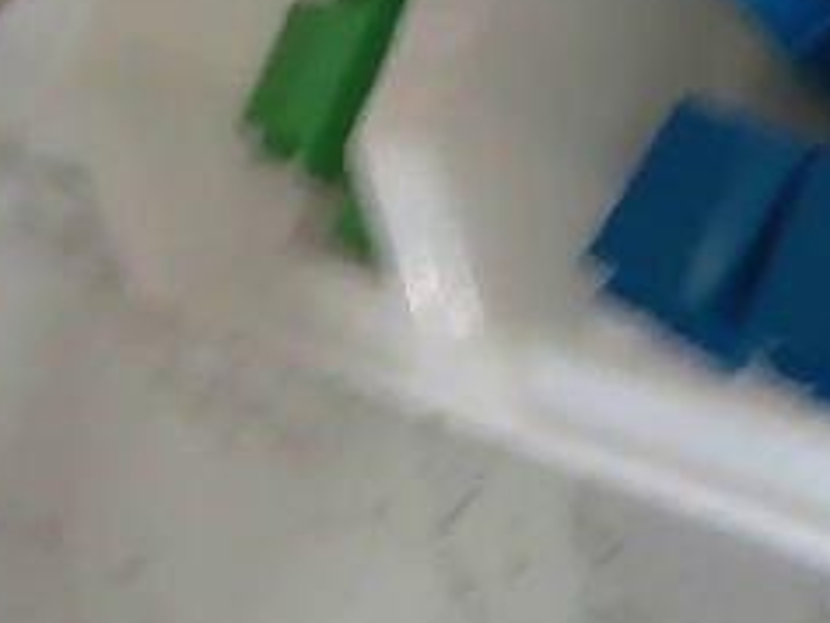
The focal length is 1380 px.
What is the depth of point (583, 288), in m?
0.270
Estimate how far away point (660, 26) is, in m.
0.278
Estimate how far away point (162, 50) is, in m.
0.332
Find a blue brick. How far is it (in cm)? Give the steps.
Pixel: (681, 250)
Edges: (660, 321), (759, 123)
Span in pixels = √((759 − 660)² + (321 − 123)²) = 221 px
Actual span ≈ 4.1 cm
Distance = focal length × actual span / span in pixels = 1380 × 4.1 / 221 = 25.6 cm
